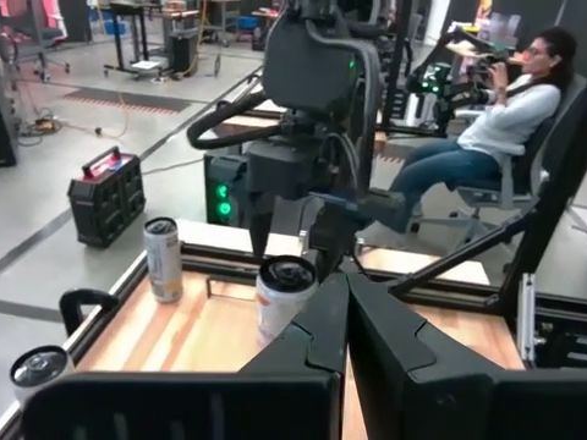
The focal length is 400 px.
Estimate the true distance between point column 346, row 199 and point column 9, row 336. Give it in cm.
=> around 192.9 centimeters
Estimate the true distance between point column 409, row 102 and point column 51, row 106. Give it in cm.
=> around 395.6 centimeters
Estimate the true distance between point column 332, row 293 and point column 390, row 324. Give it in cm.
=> around 1.9 centimeters
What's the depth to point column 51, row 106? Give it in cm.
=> around 429.7 centimeters
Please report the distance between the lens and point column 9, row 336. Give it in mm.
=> around 1712 millimeters
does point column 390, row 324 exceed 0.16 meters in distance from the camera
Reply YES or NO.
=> NO
